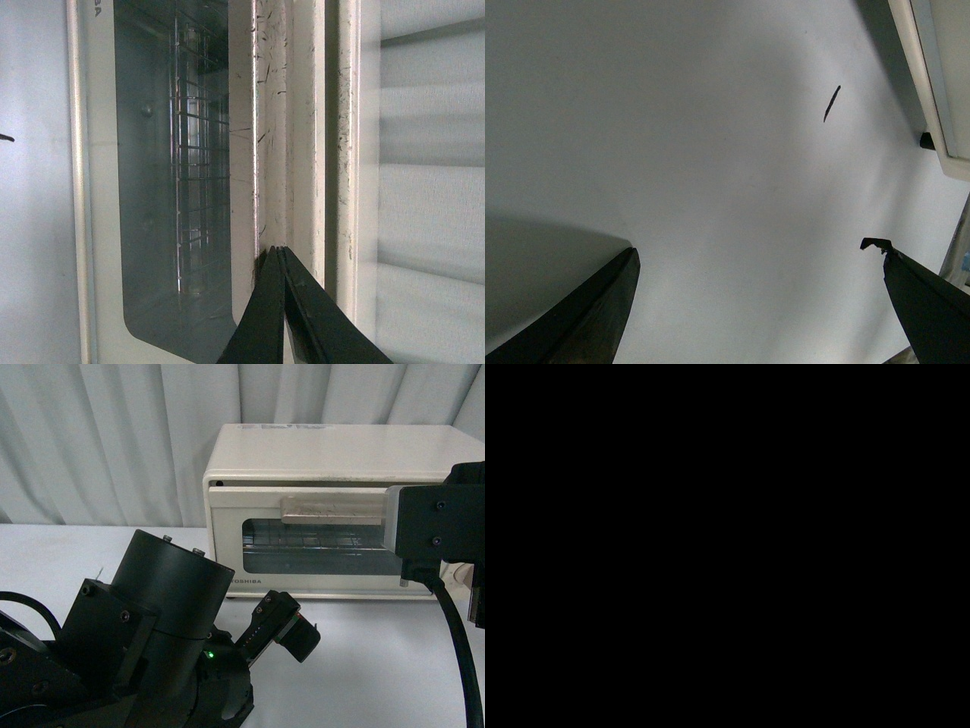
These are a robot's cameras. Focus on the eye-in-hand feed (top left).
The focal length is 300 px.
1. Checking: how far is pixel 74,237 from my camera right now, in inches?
8.8
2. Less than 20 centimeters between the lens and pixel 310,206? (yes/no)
Yes
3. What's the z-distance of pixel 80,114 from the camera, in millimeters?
218
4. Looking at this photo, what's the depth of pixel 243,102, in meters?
0.093
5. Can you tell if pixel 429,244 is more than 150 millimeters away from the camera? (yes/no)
Yes
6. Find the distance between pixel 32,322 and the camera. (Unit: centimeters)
20.2
